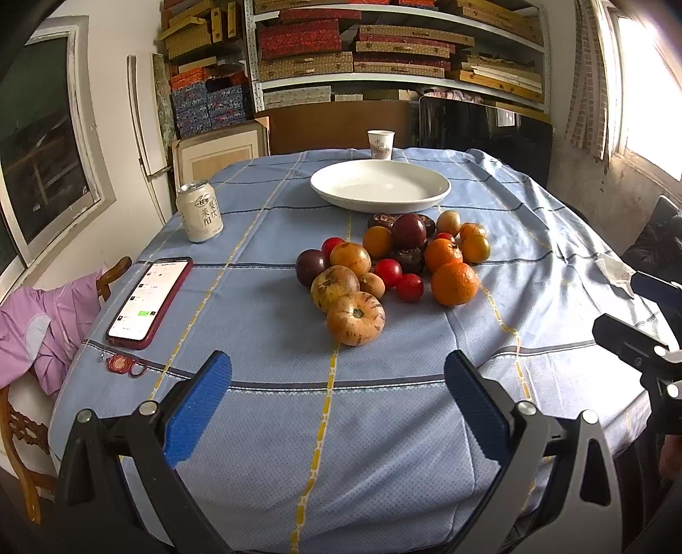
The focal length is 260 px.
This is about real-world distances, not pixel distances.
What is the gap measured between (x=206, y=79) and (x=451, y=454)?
1.973 m

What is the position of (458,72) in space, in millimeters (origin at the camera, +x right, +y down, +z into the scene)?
(701, -1203, 1029)

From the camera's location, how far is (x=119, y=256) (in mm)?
1009

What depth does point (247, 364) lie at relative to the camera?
206 millimetres

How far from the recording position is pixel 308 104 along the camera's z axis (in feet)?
4.052

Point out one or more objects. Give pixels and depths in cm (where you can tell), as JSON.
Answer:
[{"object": "empty white plate", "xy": [380, 186], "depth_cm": 49.4}, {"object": "pink garment", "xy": [39, 328]}, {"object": "paper cup", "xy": [380, 144], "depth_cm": 61.8}, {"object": "phone", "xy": [149, 301], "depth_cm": 26.5}, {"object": "drink can", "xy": [199, 212], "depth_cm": 34.7}]

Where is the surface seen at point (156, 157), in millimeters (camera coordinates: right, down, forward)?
(-1117, -764, 1201)

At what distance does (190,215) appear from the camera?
34.5 centimetres

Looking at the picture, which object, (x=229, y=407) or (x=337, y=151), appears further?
(x=337, y=151)

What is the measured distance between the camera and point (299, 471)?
129 mm

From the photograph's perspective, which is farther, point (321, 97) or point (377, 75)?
point (321, 97)

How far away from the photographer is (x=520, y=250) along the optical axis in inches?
12.57

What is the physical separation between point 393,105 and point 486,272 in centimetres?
137.1

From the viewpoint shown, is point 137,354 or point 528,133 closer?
point 137,354

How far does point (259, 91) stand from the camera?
1183mm

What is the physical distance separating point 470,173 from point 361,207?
428 millimetres

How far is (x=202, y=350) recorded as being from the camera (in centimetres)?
21.9

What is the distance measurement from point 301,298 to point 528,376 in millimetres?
228
